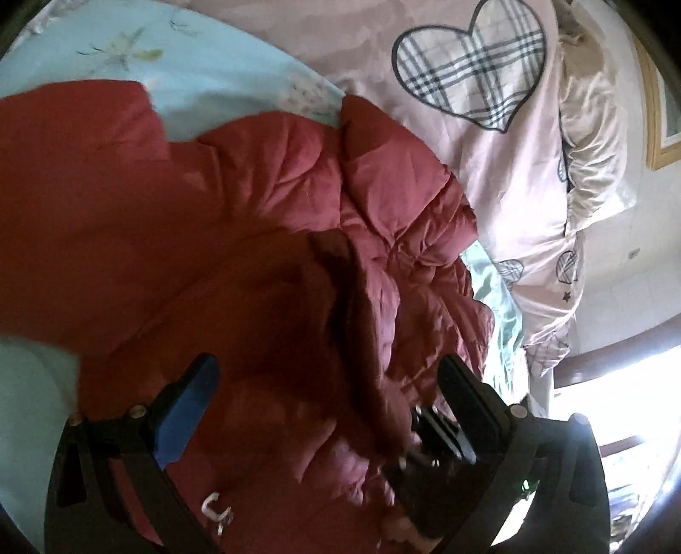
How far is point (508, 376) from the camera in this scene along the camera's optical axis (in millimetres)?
688

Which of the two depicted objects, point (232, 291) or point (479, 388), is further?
point (232, 291)

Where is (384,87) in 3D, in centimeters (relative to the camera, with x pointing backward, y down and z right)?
(-23.3, -21.6, 6.3)

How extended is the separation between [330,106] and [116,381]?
11.74 inches

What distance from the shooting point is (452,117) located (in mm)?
255

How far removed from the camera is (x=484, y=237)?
0.485 metres

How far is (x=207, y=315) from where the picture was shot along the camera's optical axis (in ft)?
0.424

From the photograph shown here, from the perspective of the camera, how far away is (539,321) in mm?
710

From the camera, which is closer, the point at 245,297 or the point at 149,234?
the point at 149,234

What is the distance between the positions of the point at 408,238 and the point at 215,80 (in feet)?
0.873

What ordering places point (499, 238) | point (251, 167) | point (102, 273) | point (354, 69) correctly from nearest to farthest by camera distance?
point (102, 273) < point (251, 167) < point (354, 69) < point (499, 238)

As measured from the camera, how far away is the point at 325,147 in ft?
0.701

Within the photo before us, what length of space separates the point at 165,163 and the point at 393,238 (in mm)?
237

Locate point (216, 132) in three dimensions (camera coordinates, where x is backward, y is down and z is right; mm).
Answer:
(-158, -107, -82)

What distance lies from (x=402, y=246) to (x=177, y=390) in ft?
0.903

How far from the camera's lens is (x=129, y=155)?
0.310 feet

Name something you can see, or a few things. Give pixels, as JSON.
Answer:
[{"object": "bright window", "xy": [617, 405]}]

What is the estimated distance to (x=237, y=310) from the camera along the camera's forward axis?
0.139 m
